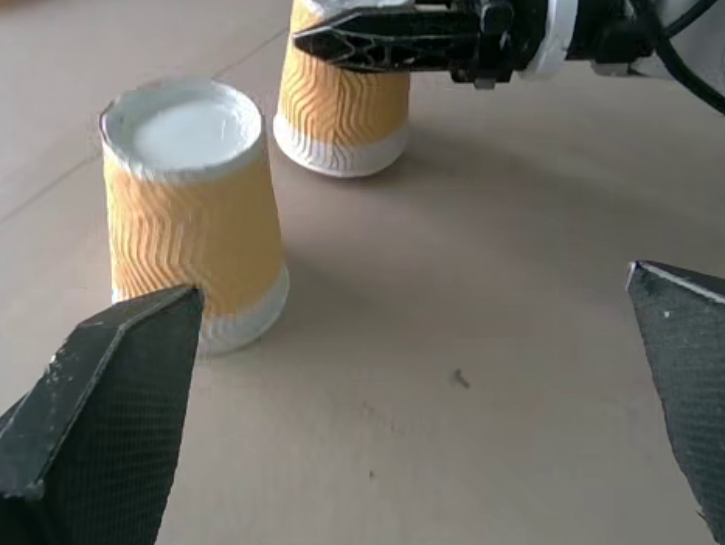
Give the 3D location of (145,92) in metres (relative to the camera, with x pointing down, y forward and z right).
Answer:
(-0.063, 0.211, -0.075)

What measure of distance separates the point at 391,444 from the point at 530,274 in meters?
0.109

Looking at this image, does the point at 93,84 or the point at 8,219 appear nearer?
the point at 8,219

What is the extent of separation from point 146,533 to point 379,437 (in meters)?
0.153

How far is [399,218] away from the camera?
298mm

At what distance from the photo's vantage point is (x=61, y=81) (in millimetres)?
345

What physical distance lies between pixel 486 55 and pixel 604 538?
18.6 cm

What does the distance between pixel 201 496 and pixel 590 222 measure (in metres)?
0.224

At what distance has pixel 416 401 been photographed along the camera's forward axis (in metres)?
0.233

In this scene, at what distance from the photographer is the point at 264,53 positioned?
0.383 m

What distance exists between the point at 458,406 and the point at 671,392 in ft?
0.487

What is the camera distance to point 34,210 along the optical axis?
0.913 feet

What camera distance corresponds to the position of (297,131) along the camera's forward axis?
302 mm

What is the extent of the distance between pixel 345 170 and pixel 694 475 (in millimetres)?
241

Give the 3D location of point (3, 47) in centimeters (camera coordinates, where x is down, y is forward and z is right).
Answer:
(-13.6, 36.2, -21.6)

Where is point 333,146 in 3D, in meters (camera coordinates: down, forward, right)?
(-0.061, 0.298, -0.014)

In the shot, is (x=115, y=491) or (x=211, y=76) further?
(x=211, y=76)

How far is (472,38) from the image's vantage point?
0.794 ft

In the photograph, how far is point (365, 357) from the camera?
0.798 feet

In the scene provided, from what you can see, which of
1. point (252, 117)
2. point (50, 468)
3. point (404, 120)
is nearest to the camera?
point (50, 468)

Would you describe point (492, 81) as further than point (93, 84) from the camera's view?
No

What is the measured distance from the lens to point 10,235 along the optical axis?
0.267 meters

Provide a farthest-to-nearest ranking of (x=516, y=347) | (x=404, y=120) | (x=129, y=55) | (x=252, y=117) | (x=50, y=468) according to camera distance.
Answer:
(x=129, y=55) → (x=404, y=120) → (x=516, y=347) → (x=252, y=117) → (x=50, y=468)
